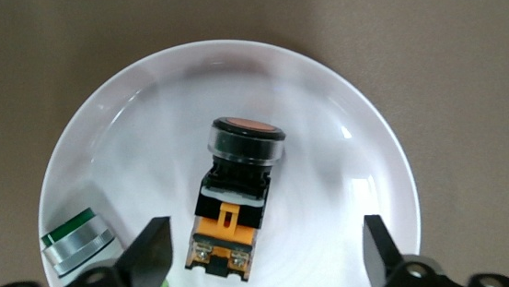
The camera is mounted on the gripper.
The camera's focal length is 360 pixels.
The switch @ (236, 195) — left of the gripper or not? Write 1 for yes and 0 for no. 1
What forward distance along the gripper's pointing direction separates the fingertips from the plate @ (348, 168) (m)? 0.017
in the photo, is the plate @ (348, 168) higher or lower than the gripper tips higher
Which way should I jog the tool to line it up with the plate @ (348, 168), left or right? right
